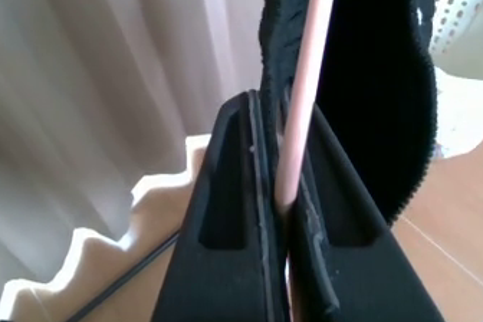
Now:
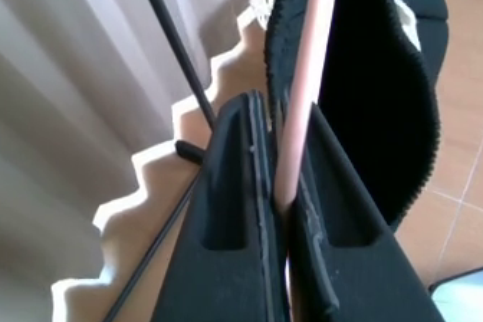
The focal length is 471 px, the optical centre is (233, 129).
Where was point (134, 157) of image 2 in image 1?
[188, 139]
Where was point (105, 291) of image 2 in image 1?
[121, 256]
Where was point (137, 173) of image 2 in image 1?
[187, 155]
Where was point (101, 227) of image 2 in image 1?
[136, 198]
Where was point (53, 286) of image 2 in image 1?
[76, 230]
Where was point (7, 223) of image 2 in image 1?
[60, 163]
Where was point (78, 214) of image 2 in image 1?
[123, 176]
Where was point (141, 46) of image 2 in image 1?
[235, 39]
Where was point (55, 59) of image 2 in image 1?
[153, 27]
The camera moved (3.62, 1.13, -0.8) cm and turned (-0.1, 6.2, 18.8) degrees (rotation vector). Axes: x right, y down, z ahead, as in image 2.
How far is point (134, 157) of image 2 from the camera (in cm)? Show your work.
Same point in image 1: (188, 139)
Lens distortion: small
With the camera's turn undone = (188, 139) rotated by (0.1, -6.2, -18.8) degrees = (142, 161)
Disparity in x = 142 - 134 = 8 px, too small to triangulate
Estimated depth ≈ 134.3 cm
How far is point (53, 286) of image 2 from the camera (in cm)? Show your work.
Same point in image 1: (76, 230)
Lens distortion: small
With the camera's turn undone = (76, 230) rotated by (0.1, -6.2, -18.8) degrees = (61, 288)
Disparity in x = 61 - 53 = 8 px, too small to triangulate
Estimated depth ≈ 122.5 cm
